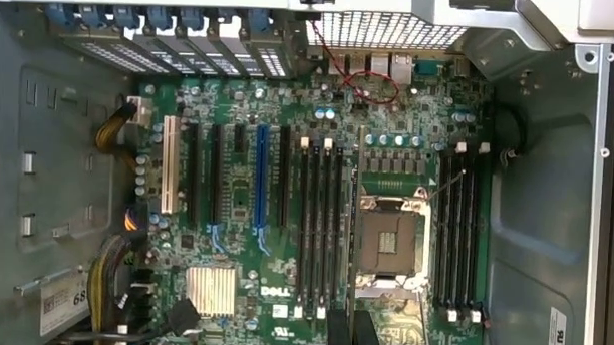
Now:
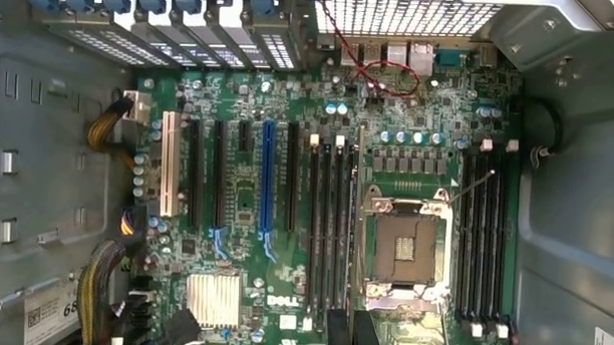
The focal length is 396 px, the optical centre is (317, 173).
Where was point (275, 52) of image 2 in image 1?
[268, 61]
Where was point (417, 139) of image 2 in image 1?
[399, 142]
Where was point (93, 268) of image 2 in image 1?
[102, 259]
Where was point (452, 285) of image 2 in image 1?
[431, 275]
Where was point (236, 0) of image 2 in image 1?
[235, 18]
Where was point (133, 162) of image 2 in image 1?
[135, 163]
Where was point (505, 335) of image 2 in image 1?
[478, 320]
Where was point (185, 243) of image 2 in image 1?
[183, 238]
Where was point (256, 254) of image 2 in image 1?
[250, 248]
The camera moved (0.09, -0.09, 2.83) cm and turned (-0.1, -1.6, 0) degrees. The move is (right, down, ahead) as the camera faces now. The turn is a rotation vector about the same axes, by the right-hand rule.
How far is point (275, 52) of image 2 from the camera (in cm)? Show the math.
Same point in image 1: (268, 61)
Lens distortion: small
With the camera's turn undone = (268, 61) rotated by (0.1, 1.6, 0) degrees = (279, 61)
Disparity in y = 61 − 52 = 9 px, too small to triangulate
Depth ≈ 27.7 cm
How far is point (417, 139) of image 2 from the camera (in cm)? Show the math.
Same point in image 1: (399, 142)
Lens distortion: small
With the camera's turn undone = (399, 142) rotated by (0.1, 1.6, 0) degrees = (411, 141)
Disparity in x = 411 − 417 = -6 px, too small to triangulate
Depth ≈ 32.2 cm
